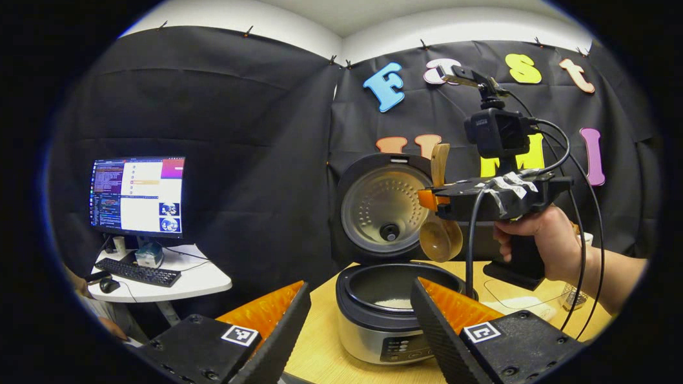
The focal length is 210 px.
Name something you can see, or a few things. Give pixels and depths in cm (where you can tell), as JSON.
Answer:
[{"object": "tabletop", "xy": [319, 355]}, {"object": "cooker", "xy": [380, 323], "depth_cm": 18.0}]

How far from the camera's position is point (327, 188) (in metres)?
1.036

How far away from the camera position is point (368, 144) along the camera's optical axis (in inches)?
38.49

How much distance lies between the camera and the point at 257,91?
823mm

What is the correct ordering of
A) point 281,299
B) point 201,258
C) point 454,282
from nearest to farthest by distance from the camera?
point 281,299, point 454,282, point 201,258

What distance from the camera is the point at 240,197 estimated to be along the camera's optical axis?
85.6 centimetres

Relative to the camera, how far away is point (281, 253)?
917 millimetres

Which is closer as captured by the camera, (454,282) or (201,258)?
(454,282)

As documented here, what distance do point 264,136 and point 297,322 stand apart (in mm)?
944

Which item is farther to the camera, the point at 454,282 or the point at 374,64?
the point at 374,64

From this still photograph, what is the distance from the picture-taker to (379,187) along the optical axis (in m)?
0.350

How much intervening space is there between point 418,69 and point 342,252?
105.2 cm

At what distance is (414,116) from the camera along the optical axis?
0.855 meters

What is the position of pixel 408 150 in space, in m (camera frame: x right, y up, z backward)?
(0.295, 0.214, -0.859)

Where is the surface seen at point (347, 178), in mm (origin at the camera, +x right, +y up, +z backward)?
(10, 25, -327)

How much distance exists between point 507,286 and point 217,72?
4.681ft

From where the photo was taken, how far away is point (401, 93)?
0.896m

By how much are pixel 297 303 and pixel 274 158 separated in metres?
0.911
